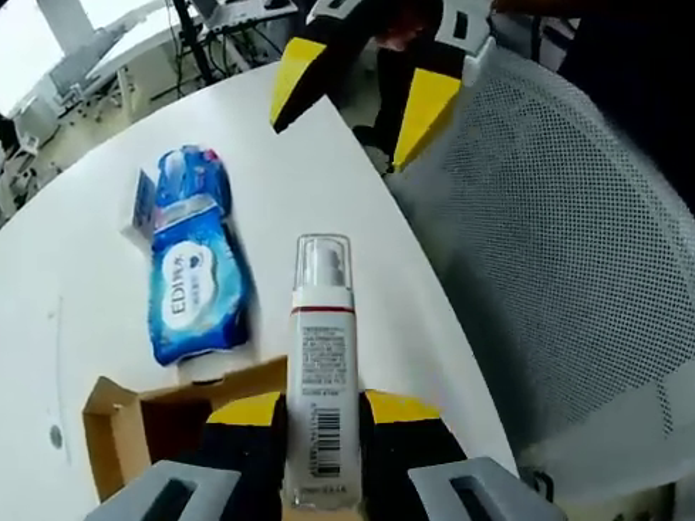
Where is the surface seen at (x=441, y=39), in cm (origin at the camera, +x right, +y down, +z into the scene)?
(4.6, -10.3, 10.7)

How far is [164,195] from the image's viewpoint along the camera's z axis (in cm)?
33.6

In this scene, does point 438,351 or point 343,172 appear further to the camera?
point 343,172

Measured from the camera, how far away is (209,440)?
0.068 m

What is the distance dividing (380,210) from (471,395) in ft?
0.770

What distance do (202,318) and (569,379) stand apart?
1.167ft

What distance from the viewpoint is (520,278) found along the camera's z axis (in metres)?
0.247

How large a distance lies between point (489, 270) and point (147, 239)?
0.419 m

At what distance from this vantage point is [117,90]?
2294 millimetres

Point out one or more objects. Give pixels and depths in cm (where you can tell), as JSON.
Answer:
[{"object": "white table", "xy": [73, 264], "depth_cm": 36.9}, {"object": "white pump bottle", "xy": [323, 349], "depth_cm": 10.9}, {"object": "grey mesh chair", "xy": [570, 250]}, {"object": "blue wipes pack", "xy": [194, 273], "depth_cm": 30.1}]

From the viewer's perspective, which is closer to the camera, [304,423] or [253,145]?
[304,423]

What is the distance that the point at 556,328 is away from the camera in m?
0.215

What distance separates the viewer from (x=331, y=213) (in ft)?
1.200

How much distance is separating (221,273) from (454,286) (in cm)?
26.0

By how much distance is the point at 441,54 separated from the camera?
106 mm

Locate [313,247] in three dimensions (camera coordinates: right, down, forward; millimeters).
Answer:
(-16, -6, 137)

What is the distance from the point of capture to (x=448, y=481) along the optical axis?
0.053 metres

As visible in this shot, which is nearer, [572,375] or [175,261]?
[572,375]
